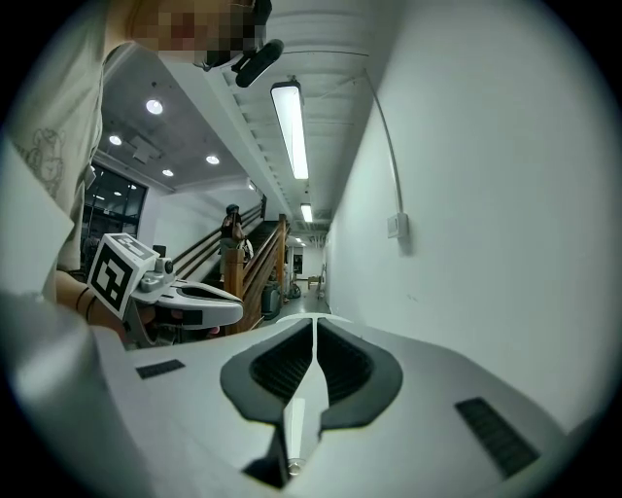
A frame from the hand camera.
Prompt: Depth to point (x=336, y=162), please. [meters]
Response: About 1.90 m

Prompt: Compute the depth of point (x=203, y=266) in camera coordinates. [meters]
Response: About 2.64 m

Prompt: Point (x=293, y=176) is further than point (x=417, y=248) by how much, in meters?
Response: About 1.90 m

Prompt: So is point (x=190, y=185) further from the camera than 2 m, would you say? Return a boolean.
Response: True

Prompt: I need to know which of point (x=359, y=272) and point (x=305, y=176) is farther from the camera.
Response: Point (x=305, y=176)

